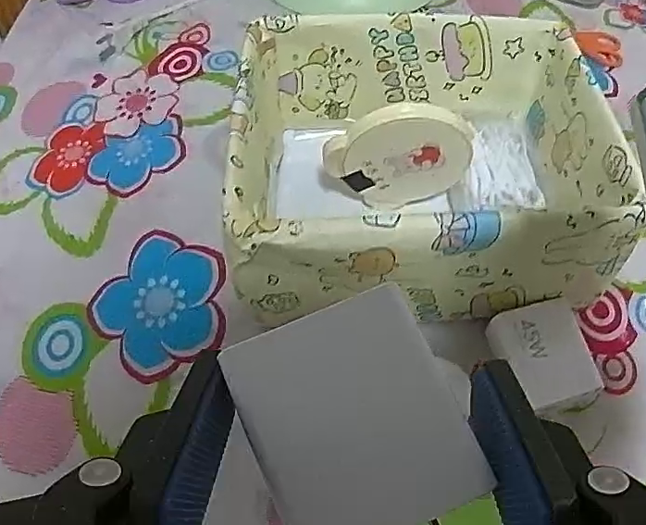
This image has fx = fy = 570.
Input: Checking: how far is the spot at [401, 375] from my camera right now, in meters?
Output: About 0.101 meters.
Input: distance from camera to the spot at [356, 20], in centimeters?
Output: The depth is 30.6 centimeters.
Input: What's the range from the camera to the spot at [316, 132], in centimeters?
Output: Looks like 36.9 centimeters.
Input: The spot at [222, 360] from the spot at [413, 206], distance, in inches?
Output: Estimated: 9.9 inches.
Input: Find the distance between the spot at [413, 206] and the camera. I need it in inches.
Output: About 13.3 inches.
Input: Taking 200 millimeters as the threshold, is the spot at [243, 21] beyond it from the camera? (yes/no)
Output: yes
